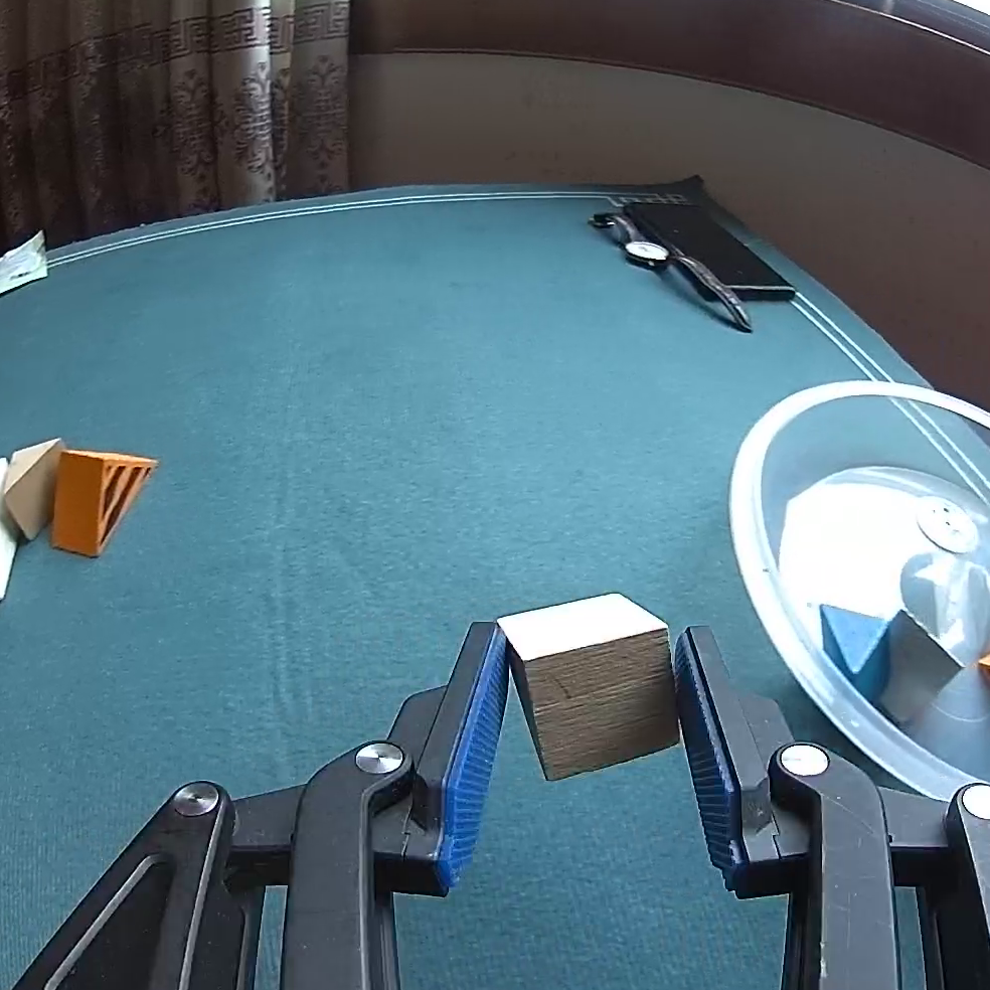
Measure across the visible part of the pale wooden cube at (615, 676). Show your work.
Actual size ≈ 2.9 cm
Endpoints: (521, 700), (670, 663)
Apparent size = √((670 − 521)² + (700 − 663)²) = 154 px
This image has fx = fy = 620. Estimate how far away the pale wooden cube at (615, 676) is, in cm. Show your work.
Depth = focal length × actual size / apparent size = 620 × 2.9 / 154 = 11.7 cm
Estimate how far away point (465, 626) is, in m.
0.202
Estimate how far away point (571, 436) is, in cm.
27.9
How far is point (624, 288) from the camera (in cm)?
39.4
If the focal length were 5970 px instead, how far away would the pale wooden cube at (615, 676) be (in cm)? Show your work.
Depth = focal length × actual size / apparent size = 5970 × 2.9 / 154 = 112.4 cm
